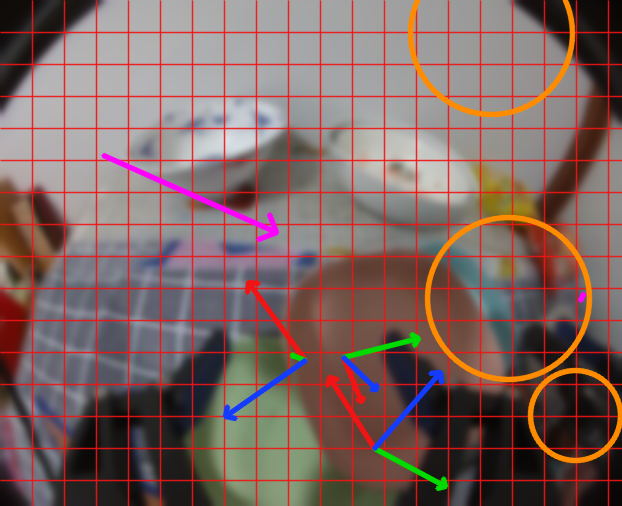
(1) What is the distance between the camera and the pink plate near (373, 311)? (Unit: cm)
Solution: 15.3 centimeters
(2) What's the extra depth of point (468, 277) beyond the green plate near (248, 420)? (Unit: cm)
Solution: 6.4 centimeters
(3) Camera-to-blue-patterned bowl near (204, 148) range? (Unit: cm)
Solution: 27.5 centimeters
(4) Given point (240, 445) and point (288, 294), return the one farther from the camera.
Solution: point (288, 294)
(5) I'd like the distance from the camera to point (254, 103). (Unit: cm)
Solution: 24.8 centimeters
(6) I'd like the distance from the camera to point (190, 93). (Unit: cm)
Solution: 24.1 centimeters
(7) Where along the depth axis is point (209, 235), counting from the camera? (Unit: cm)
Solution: 22.5 centimeters
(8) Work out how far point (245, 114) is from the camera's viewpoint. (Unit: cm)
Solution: 25.9 centimeters
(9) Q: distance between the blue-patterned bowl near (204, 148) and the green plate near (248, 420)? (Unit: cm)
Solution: 31.9 centimeters
